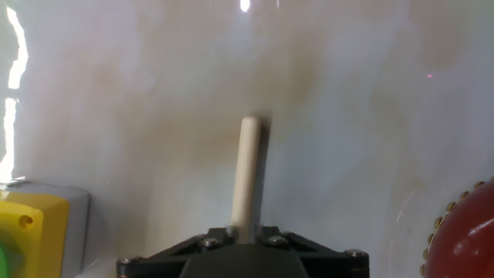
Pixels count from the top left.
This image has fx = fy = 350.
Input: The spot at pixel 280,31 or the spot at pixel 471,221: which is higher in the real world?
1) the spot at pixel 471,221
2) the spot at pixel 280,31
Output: 1
